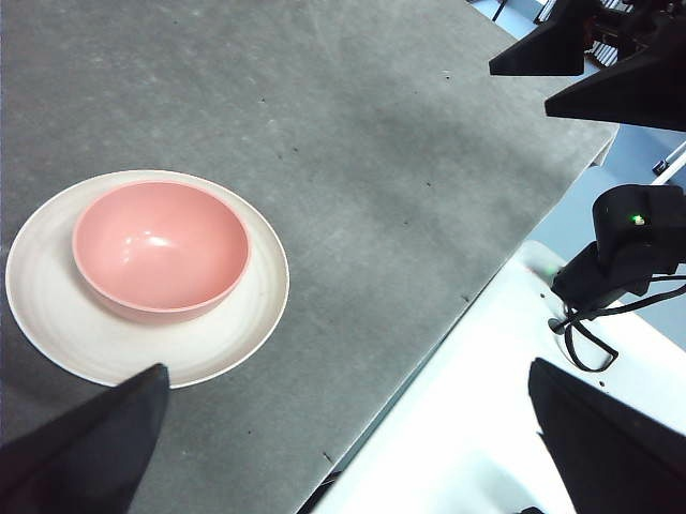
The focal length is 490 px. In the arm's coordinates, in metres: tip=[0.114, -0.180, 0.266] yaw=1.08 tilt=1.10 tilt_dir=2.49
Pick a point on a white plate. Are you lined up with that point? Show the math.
White plate: pixel (97, 345)
Going straight down, the gripper lands: below the picture
Offset right in the picture: about -0.117 m
Offset up in the picture: about 0.123 m
Picture right, in the arm's axes = (cos(yaw), sin(yaw)) = (cos(1.08), sin(1.08)) = (0.471, 0.882)
Picture up, in the arm's axes = (-sin(yaw), cos(yaw)) = (-0.882, 0.471)
Move = offset right * picture right + offset up * picture up = -0.117 * (0.471, 0.882) + 0.123 * (-0.882, 0.471) = (-0.164, -0.045) m
Goal = tip + move = (0.114, -0.180) + (-0.164, -0.045) = (-0.050, -0.225) m
Distance to move = sqrt((-0.164)^2 + (-0.045)^2) = 0.170 m
Lined up (within 0.02 m)? 0.170 >= 0.02, so no
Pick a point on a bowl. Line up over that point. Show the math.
Bowl: pixel (161, 248)
Going straight down, the gripper lands: below the picture
Offset right in the picture: about -0.096 m
Offset up in the picture: about 0.218 m
Picture right, in the arm's axes = (cos(yaw), sin(yaw)) = (cos(1.08), sin(1.08)) = (0.471, 0.882)
Picture up, in the arm's axes = (-sin(yaw), cos(yaw)) = (-0.882, 0.471)
Move = offset right * picture right + offset up * picture up = -0.096 * (0.471, 0.882) + 0.218 * (-0.882, 0.471) = (-0.237, 0.018) m
Goal = tip + move = (0.114, -0.180) + (-0.237, 0.018) = (-0.123, -0.162) m
Distance to move = sqrt((-0.237)^2 + 0.018^2) = 0.238 m
Lined up before the move (within 0.02 m)? 0.238 >= 0.02, so no
